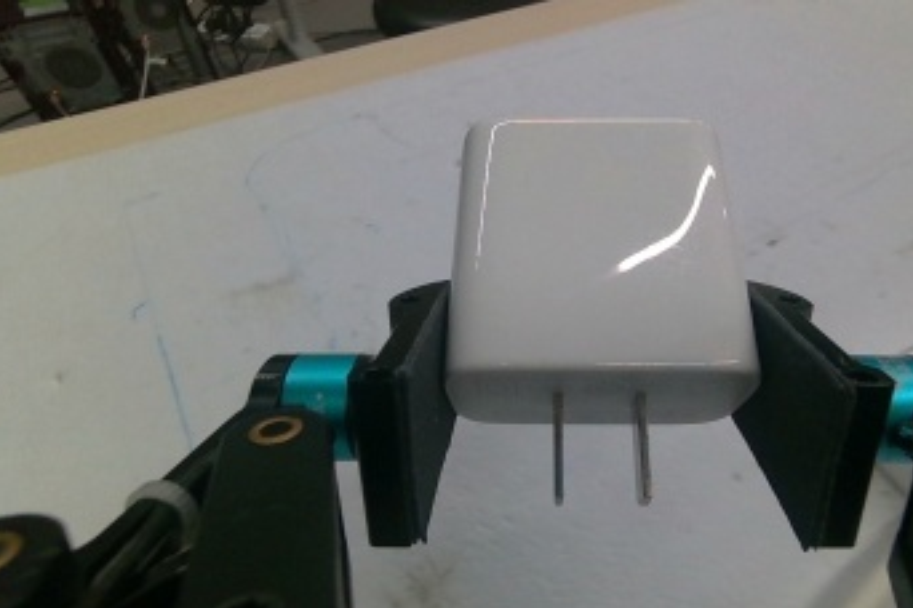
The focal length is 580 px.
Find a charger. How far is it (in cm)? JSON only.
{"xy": [601, 329], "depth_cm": 9.0}
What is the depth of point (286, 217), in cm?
25.2
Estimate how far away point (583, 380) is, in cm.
8.9
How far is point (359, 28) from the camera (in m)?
1.708
